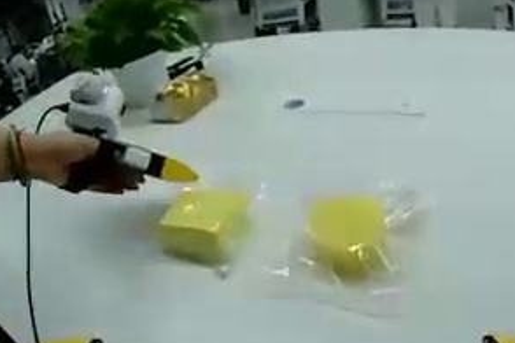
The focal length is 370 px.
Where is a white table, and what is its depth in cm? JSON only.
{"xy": [501, 223], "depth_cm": 35.3}
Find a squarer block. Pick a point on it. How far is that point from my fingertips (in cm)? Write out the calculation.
Where the fingertips would meet: at (323, 332), depth ≈ 12.8 cm
Squarer block: at (204, 223), depth ≈ 39.2 cm
Forward = object depth − fingertip depth = 39.2 − 12.8 = 26.4 cm
Right of the fingertips ≈ -10.7 cm
Down from the fingertips ≈ -1.1 cm
Distance = √(forward² + right² + down²) = √(26.4² + (-10.7)² + (-1.1)²) = 28.5 cm
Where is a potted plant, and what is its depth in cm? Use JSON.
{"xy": [134, 25], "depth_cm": 77.5}
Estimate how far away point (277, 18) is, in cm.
338.2
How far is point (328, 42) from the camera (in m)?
1.056
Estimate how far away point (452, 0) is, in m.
2.460
